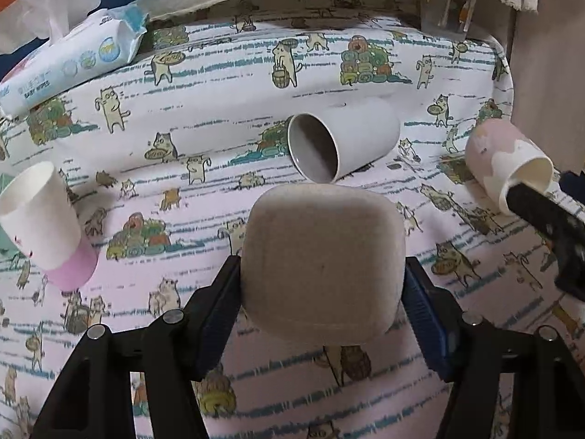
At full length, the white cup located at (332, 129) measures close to 130 mm.
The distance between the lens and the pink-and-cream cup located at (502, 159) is 246 mm.
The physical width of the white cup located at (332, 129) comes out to 67 mm.
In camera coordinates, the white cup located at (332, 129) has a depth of 261 mm.
